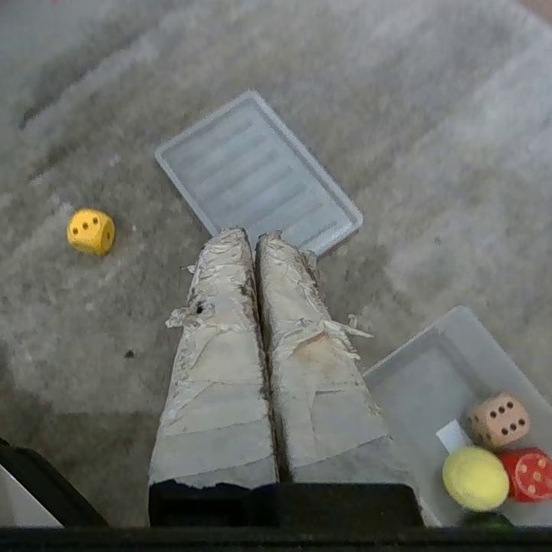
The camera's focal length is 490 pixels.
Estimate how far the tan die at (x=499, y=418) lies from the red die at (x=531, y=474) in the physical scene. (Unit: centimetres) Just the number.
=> 6.2
